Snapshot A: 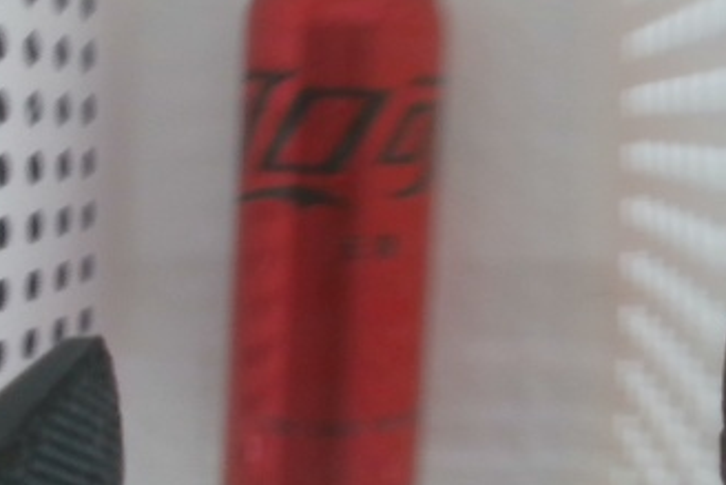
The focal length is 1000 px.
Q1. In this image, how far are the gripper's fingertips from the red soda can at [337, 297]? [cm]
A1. approx 10.9 cm

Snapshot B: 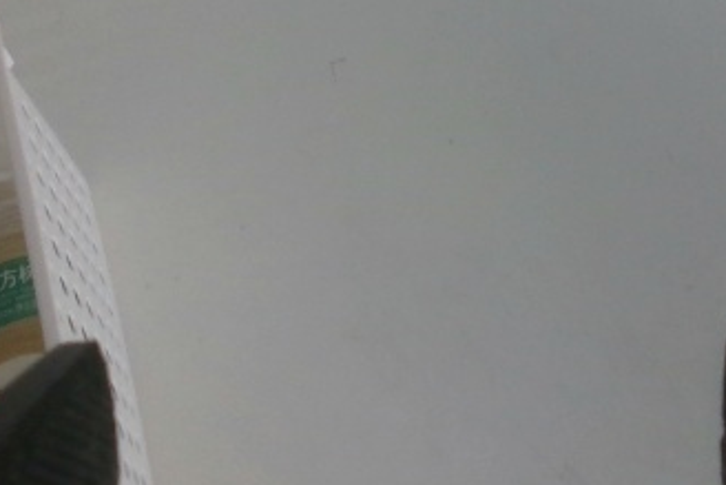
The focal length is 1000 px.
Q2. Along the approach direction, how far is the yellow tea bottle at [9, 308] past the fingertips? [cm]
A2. The yellow tea bottle at [9, 308] is 28.1 cm ahead.

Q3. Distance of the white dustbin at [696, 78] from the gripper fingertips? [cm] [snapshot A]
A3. Roughly 13.3 cm.

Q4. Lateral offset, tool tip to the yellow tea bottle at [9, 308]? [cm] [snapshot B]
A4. About 17.0 cm to the left.

